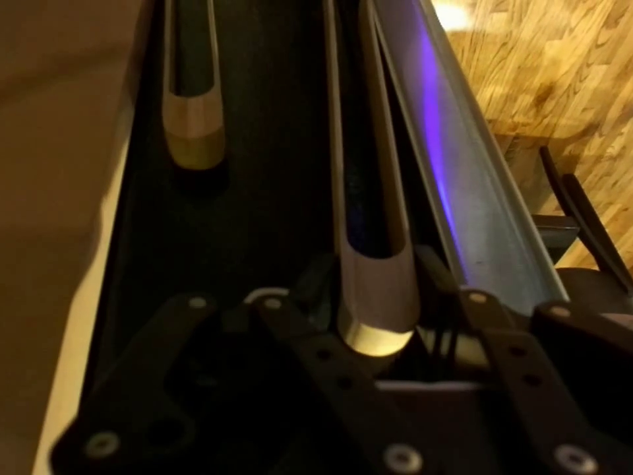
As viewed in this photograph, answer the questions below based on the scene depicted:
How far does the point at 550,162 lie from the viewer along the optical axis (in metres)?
2.080

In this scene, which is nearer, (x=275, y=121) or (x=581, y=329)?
(x=581, y=329)

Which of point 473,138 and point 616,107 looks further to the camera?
point 616,107

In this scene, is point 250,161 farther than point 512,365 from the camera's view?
Yes

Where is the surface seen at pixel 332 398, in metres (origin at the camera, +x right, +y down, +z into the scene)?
(0.003, 0.028, 0.084)

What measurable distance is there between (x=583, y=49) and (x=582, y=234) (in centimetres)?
66.7

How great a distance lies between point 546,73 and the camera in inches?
73.63

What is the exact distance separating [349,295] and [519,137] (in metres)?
2.141

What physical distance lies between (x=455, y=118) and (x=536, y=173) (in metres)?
2.195

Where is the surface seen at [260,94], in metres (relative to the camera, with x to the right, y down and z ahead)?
(-0.029, -0.074, 0.250)

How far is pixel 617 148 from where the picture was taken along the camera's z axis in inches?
85.45

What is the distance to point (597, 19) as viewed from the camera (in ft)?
5.687

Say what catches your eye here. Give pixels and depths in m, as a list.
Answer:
- magnet (380, 301): 0.153 m

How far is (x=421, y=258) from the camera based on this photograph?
0.161 metres

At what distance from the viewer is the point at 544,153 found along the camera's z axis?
6.888 ft

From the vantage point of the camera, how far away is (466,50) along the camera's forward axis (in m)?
1.768

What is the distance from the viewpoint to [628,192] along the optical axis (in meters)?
2.383

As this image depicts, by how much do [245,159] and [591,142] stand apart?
7.484ft
